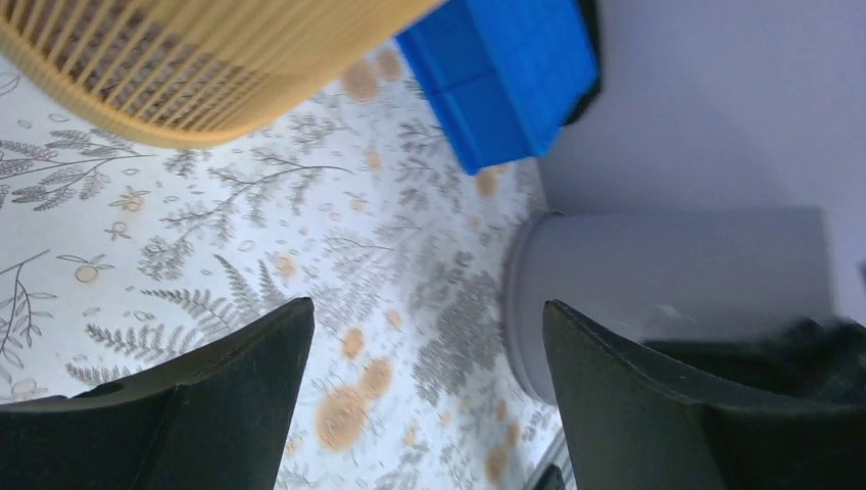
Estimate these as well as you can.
In the photo, does the large container @ (x=689, y=276) appear to the left of the hand?
=> No
Is the yellow basket @ (x=179, y=71) to the gripper's left or to its right? Reply in plain English.
=> Relative to my fingers, the yellow basket @ (x=179, y=71) is on my left.
Is the large container @ (x=689, y=276) beyond where the jaws end up after a 3 in advance along their pointing direction?
=> Yes
For this image, determine the depth of the yellow basket @ (x=179, y=71). Reply in plain English.
=> In camera coordinates, the yellow basket @ (x=179, y=71) has a depth of 7 in.
